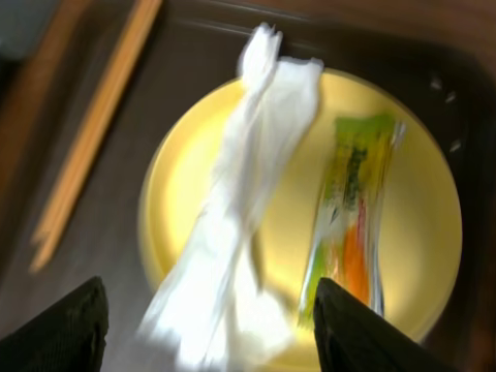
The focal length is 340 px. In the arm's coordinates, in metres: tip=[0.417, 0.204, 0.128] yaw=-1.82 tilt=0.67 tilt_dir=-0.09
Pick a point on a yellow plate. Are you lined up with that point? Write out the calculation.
Yellow plate: at (422, 226)
Going straight down, the gripper lands at: (227, 286)
Error right in the image ≈ 0.116 m
Error up in the image ≈ 0.034 m
Image right, in the arm's axes = (cos(yaw), sin(yaw)) = (cos(-1.82), sin(-1.82)) = (-0.247, -0.969)
Image up, in the arm's axes = (-sin(yaw), cos(yaw)) = (0.969, -0.247)
Move = error right × image right + error up × image up = 0.116 × (-0.247, -0.969) + 0.034 × (0.969, -0.247) = (0.004, -0.121) m
New position = tip + move = (0.417, 0.204) + (0.004, -0.121) = (0.421, 0.083) m
Length of the move = √(0.004² + (-0.121)²) = 0.121 m
Lined up (within 0.02 m)? 0.121 ≥ 0.02, so no
